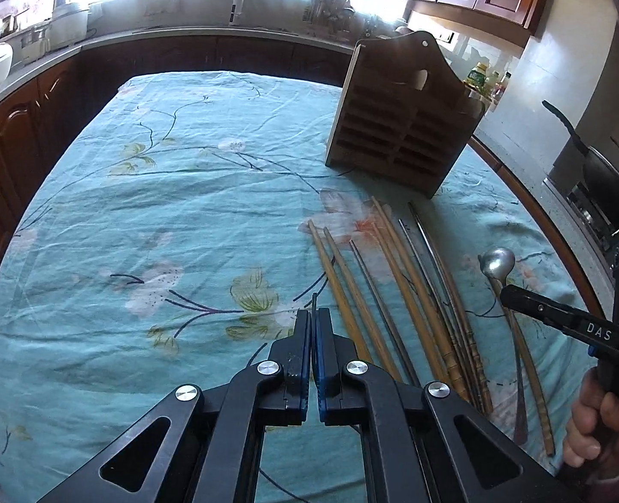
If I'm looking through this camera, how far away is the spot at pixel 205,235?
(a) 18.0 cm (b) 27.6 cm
a
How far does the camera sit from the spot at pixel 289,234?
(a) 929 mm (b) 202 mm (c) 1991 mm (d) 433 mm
b
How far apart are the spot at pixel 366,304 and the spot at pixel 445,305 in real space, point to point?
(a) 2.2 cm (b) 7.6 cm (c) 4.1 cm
b
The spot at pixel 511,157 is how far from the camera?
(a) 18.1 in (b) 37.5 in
a
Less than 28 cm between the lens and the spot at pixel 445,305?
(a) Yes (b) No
a
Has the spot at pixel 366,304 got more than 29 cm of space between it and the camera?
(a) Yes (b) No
b
